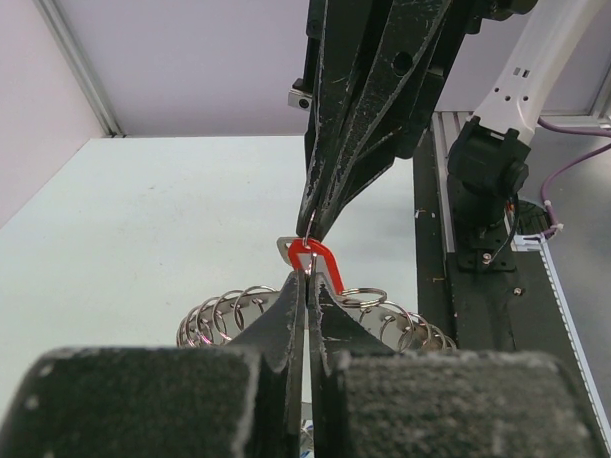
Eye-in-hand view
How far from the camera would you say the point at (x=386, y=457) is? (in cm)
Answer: 2.9 cm
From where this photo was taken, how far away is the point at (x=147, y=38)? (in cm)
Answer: 78.9 cm
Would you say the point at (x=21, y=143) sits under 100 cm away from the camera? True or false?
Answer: true
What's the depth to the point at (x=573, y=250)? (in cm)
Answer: 50.8 cm
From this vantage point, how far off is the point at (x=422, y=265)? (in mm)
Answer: 526 mm
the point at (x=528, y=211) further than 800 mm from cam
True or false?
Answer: false
